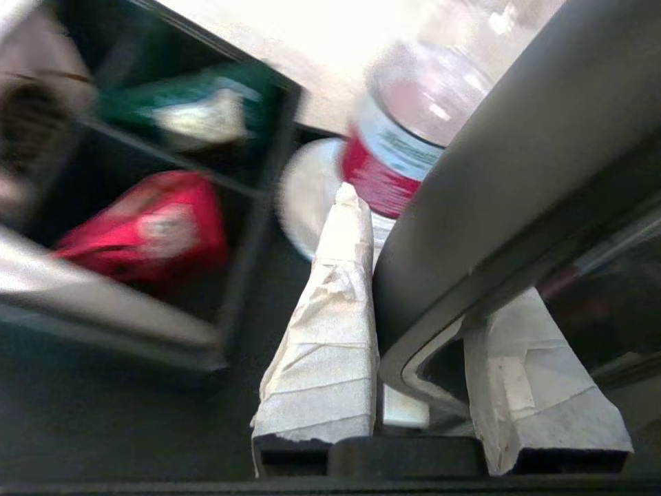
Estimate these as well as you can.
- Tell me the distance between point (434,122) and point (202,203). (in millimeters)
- Approximately 112 mm.
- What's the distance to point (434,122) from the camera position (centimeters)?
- Approximately 18.1 cm.
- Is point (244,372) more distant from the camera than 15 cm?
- Yes.
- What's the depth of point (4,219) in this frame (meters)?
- Approximately 0.174 m.
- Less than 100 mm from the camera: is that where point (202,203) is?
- No.
